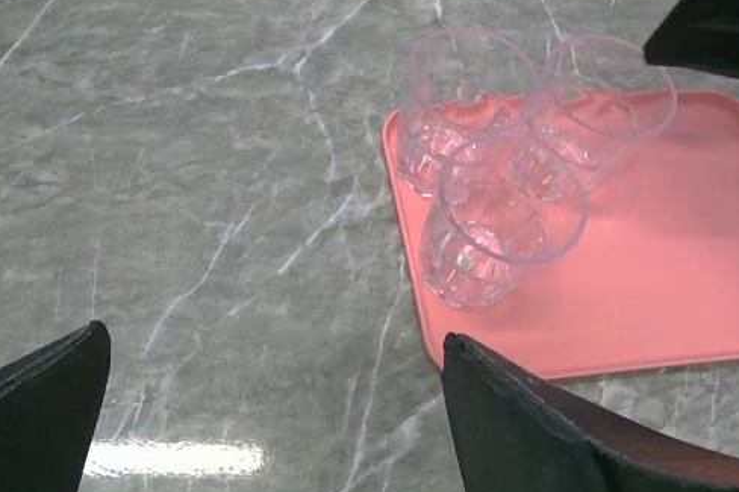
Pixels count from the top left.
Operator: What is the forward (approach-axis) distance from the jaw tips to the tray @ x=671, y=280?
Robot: Roughly 18.1 centimeters ahead of the tips.
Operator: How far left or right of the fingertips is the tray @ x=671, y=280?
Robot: 26.6 centimeters right, approximately.
